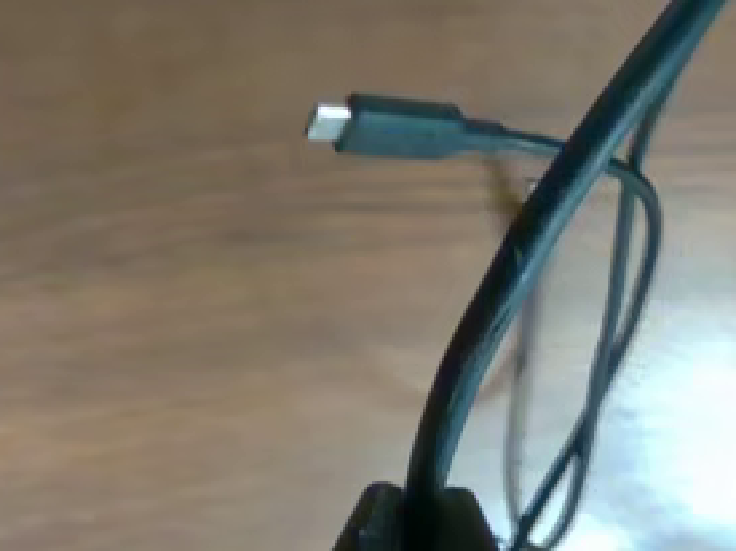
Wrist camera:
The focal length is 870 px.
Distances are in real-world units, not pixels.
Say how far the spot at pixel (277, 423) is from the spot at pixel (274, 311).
49 mm or so.
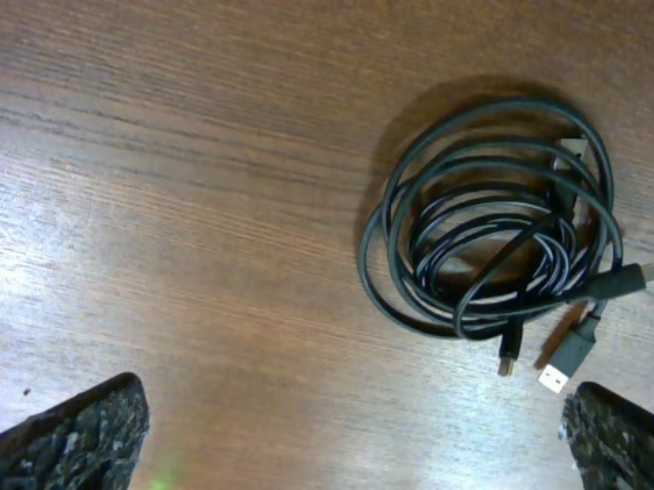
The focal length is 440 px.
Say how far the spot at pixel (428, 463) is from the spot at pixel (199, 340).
166 mm or so.
